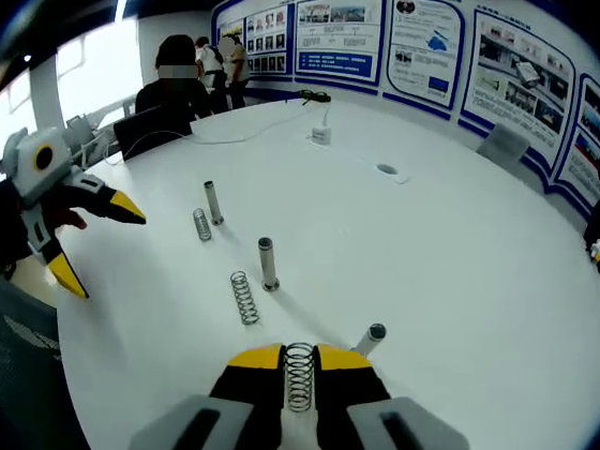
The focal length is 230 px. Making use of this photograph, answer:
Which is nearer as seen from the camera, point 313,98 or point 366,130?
point 366,130

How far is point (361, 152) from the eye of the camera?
470mm

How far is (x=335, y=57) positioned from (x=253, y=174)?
241.0 cm

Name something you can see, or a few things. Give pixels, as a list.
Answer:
- spring [299, 379]

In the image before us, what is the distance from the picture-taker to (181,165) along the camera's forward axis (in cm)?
41.6

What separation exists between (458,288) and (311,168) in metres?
0.302

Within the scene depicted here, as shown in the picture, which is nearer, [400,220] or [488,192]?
[400,220]

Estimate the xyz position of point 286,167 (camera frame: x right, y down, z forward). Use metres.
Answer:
(-0.024, -0.103, 0.397)

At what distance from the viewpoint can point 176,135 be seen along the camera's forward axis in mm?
564

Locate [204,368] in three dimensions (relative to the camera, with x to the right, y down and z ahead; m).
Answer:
(-0.078, 0.114, 0.143)

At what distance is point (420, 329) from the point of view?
0.172 metres

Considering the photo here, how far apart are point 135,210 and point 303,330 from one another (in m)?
0.198

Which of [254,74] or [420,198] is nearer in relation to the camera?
[420,198]

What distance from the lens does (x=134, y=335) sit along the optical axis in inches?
6.02

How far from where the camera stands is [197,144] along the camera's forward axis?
0.510 metres

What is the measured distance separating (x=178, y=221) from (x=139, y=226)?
2.69 inches

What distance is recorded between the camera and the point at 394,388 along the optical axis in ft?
0.436

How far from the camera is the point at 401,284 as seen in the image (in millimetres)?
212
